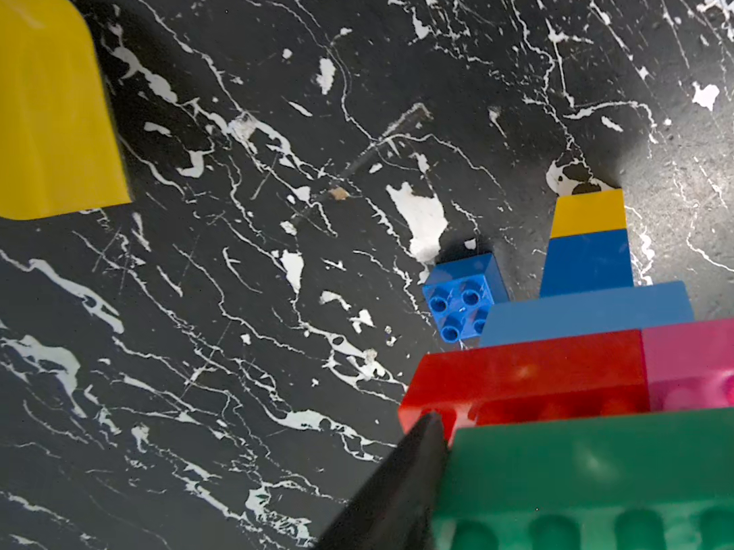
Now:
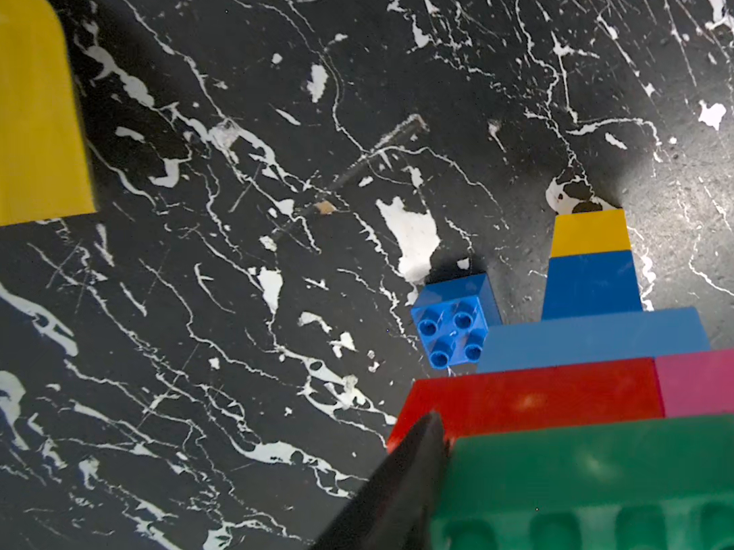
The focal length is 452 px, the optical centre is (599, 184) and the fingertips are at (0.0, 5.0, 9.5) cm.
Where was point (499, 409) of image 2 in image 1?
[500, 383]
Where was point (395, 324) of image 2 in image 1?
[409, 302]
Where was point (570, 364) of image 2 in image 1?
[566, 336]
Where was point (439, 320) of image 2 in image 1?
[449, 298]
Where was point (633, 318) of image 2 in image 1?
[625, 293]
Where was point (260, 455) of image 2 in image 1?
[292, 422]
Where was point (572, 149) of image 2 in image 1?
[570, 133]
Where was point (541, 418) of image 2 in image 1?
[540, 400]
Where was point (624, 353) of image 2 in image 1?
[616, 326]
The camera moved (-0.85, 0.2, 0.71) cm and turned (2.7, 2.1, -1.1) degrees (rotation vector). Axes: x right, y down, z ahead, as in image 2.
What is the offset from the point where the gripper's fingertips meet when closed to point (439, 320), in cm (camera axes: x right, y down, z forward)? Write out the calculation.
Same point in image 1: (449, 298)
Lens distortion: small
Corrected for the turn = (449, 298) rotated by (-2.7, -2.1, 1.1) degrees = (426, 319)
Parallax in x = 426 − 439 = -13 px
Pixels from centre = 426 − 599 = -173 px
Depth = (focal length × move right − pixels from centre × move ahead) ÷ parallax = (452 × (-0.85) − (-173) × 0.71) ÷ (-13) = (-384.2 − (-122.83)) ÷ (-13) = -261.37 ÷ (-13) = 20.1 cm
Right of the camera ≈ -7.1 cm
Down from the camera ≈ 5.7 cm
From the fingertips = (right, down, depth) − fingertips = (-7.1, 5.7, 20.1) − (0.0, 5.0, 9.5) = (-7.1, 0.7, 10.6) cm
Would closing now pinch that exact spot? no
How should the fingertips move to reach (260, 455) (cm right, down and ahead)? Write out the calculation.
Same point in image 1: (292, 422)
Lens distortion: small
Corrected for the turn = (292, 422) rotated by (-2.7, -2.1, 1.1) degrees = (253, 450)
Parallax in x = 253 − 260 = -7 px, too small to triangulate
Depth ≈ 24.7 cm
Right of the camera ≈ -18.5 cm
Down from the camera ≈ 14.0 cm
From the fingertips = (right, down, depth) − fingertips = (-18.5, 14.0, 24.7) − (0.0, 5.0, 9.5) = (-18.5, 9.0, 15.2) cm
Would closing now pinch that exact spot? no
